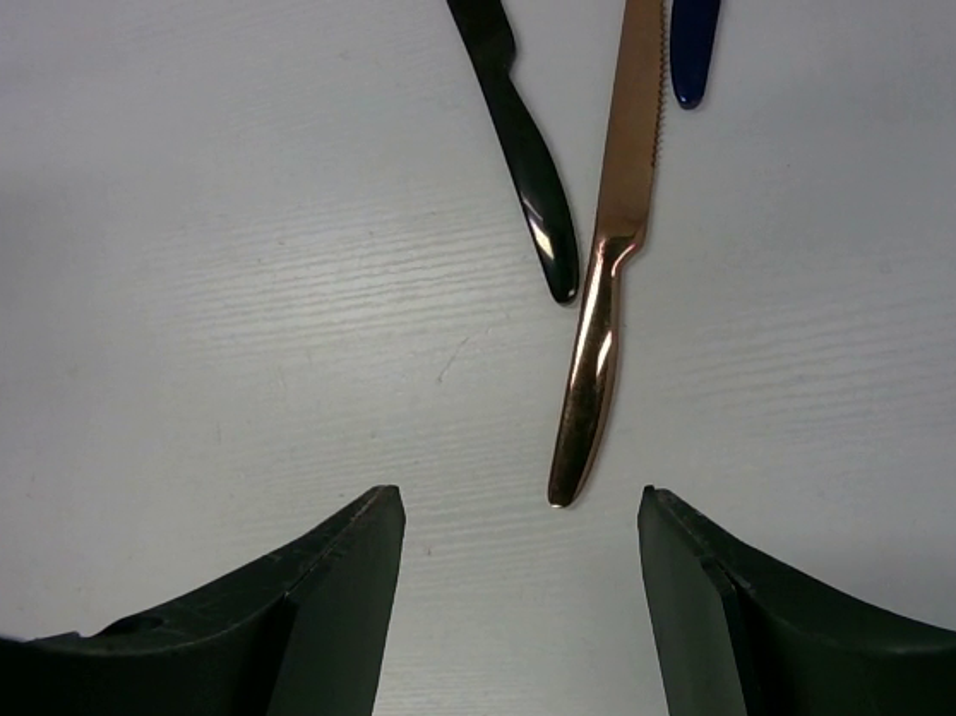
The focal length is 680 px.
Prompt: In this wrist photo, which way must the copper knife seen at column 638, row 77 be shifted sideways to sit at the horizontal centre?
Response: left

Prompt: is the adjacent black knife seen at column 490, row 69 left or right of the copper knife seen at column 638, row 77 in this picture?
Response: left

